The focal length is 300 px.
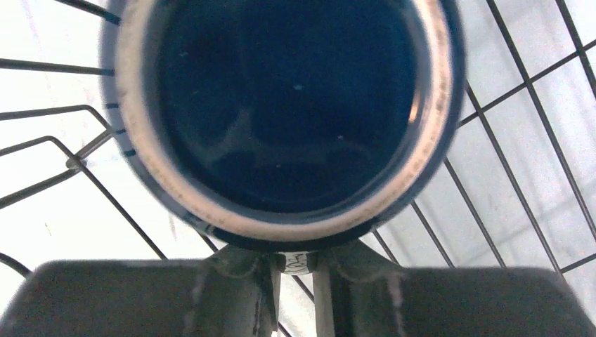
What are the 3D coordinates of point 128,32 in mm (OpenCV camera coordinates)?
(-39, -31, 67)

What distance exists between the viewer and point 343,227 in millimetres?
78

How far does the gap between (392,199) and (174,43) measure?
67 millimetres

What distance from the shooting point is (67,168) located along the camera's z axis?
0.173 meters

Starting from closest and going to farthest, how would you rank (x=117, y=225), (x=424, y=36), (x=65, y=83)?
(x=424, y=36)
(x=65, y=83)
(x=117, y=225)

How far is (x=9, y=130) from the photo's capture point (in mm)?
167

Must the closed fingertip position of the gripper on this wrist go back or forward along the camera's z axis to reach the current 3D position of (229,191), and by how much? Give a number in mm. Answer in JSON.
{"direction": "back", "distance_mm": 67}

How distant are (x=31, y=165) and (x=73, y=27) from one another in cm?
8.2

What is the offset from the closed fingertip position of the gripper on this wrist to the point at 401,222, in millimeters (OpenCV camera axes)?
(66, 18, 42)

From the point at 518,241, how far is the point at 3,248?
32.7 cm

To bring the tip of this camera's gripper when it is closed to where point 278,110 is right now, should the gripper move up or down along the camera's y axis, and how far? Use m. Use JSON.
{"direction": "up", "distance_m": 0.033}

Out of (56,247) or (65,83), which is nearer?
(65,83)

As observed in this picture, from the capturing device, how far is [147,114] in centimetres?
7.3

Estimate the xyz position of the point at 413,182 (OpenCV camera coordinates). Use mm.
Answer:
(29, 4, 78)

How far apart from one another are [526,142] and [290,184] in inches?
6.79

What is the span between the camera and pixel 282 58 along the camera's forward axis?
0.265 feet

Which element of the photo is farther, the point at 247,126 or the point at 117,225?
the point at 117,225

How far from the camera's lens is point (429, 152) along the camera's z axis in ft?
0.254

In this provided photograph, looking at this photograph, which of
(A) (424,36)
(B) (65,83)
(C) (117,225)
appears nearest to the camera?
(A) (424,36)

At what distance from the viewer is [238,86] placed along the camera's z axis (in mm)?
82

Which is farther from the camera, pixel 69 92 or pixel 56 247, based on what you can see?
pixel 56 247

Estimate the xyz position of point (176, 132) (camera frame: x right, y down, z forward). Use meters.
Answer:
(-0.032, -0.009, 0.079)

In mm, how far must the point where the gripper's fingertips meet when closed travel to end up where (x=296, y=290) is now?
82

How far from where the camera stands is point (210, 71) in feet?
0.260

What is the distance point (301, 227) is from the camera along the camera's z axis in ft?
0.252

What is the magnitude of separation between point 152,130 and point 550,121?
216 millimetres
